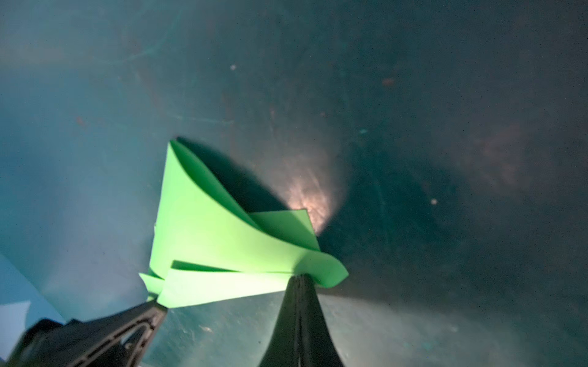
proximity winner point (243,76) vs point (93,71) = Point (243,76)
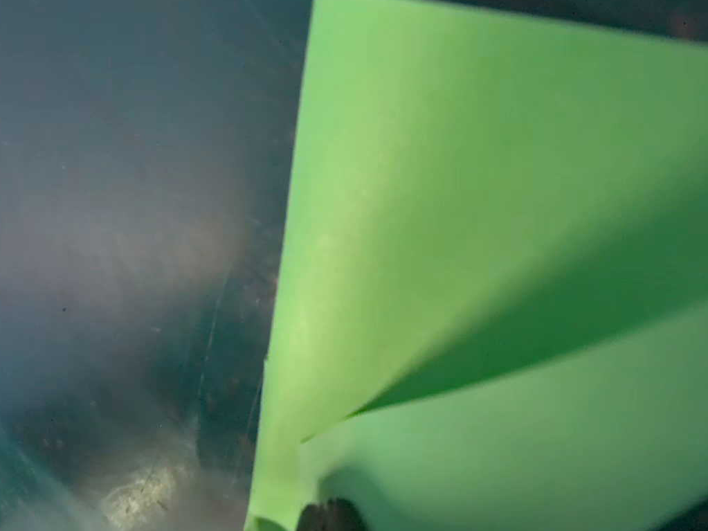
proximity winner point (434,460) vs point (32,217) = Point (434,460)
